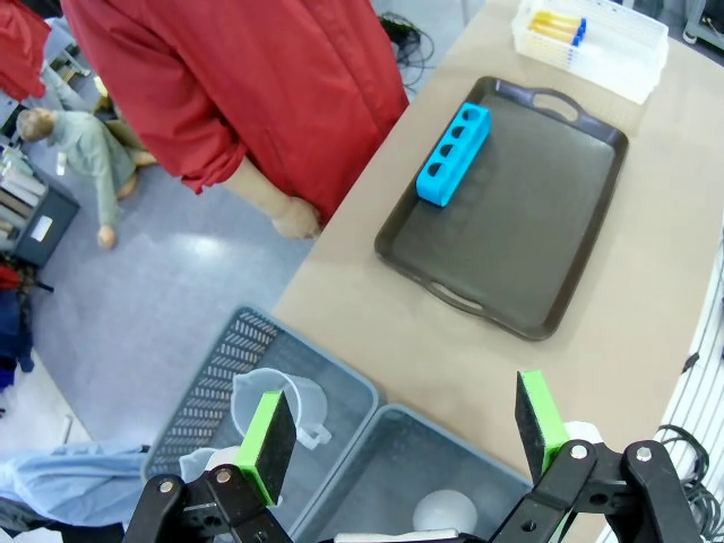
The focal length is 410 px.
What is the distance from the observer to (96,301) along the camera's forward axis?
6.325 ft

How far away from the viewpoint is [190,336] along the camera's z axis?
67.37 inches

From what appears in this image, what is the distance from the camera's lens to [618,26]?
24.39 inches

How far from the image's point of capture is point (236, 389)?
0.481 metres

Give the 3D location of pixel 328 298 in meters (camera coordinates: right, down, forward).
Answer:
(-0.055, 0.030, 0.621)

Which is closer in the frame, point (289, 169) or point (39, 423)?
point (289, 169)

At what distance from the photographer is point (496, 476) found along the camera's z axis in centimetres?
48.3

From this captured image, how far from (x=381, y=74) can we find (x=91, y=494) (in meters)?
1.502

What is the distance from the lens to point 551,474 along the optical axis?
7.8cm

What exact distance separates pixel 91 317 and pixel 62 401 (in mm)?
522

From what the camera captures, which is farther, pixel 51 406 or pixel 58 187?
pixel 58 187

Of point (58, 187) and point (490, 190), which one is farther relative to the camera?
point (58, 187)

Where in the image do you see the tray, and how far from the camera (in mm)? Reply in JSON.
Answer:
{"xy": [532, 216], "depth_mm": 580}

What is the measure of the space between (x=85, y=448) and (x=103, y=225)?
126.7 centimetres

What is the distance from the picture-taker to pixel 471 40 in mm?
716

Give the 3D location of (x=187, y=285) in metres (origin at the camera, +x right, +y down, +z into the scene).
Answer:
(-0.828, 0.036, 1.797)

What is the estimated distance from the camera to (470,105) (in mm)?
596

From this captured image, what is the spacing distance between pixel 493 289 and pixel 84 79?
3717 mm
